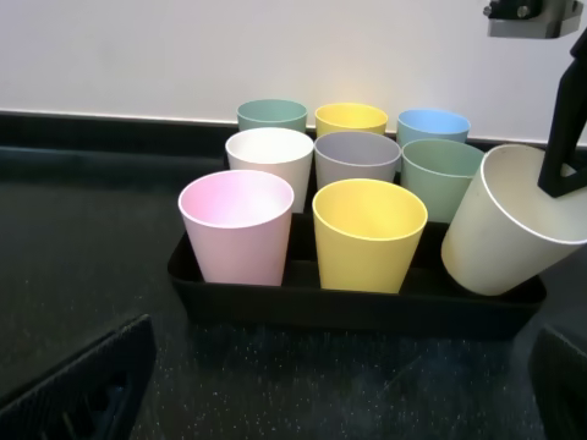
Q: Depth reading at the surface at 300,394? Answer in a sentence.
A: I'd say 245 mm.
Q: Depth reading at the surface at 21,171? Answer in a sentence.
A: I'd say 497 mm.
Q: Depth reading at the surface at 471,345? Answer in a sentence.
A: I'd say 274 mm.
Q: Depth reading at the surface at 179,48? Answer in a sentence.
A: I'd say 464 mm.
